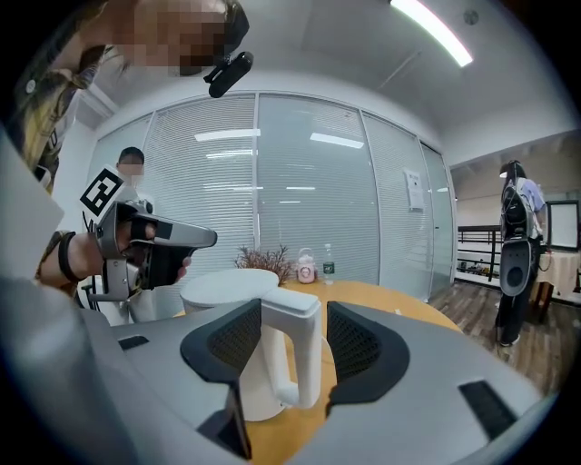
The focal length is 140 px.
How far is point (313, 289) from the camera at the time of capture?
67.7 centimetres

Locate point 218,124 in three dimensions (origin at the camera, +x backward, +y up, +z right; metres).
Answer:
(-0.863, 0.877, -0.599)

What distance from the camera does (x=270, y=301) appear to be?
124 millimetres

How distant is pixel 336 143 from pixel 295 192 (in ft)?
2.00

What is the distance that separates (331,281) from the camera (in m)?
0.73

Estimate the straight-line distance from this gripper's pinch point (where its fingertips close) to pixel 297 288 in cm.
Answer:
64.8

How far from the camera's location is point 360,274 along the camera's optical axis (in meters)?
1.10

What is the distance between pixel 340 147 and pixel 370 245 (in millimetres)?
908

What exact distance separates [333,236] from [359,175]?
0.60 m

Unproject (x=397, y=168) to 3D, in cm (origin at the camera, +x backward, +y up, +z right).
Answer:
(-118.1, 69.2, 113.1)

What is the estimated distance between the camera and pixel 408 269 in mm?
1216

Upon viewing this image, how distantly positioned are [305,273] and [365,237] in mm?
684

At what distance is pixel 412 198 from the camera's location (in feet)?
3.99

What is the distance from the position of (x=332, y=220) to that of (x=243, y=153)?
33.57 inches

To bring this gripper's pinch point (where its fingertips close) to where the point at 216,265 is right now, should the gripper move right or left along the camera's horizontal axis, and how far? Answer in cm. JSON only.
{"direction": "left", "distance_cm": 52.7}

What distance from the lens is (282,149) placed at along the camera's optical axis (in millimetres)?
965

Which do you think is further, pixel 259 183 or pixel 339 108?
pixel 339 108

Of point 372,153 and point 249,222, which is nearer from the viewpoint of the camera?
point 249,222

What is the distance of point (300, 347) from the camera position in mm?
99

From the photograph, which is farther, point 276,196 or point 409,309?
point 276,196

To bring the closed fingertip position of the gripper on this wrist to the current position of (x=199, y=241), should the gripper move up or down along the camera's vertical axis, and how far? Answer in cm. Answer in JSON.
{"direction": "up", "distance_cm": 4.2}

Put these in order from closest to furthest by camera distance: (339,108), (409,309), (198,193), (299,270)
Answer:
(409,309)
(299,270)
(198,193)
(339,108)

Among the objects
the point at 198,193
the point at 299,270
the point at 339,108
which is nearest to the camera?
the point at 299,270

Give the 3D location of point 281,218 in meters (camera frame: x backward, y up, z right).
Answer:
(-0.969, 0.102, -0.073)

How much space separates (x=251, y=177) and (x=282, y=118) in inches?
24.10

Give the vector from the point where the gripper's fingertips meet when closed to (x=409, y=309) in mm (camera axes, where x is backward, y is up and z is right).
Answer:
(-270, -233, 447)

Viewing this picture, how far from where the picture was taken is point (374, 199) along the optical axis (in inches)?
43.96
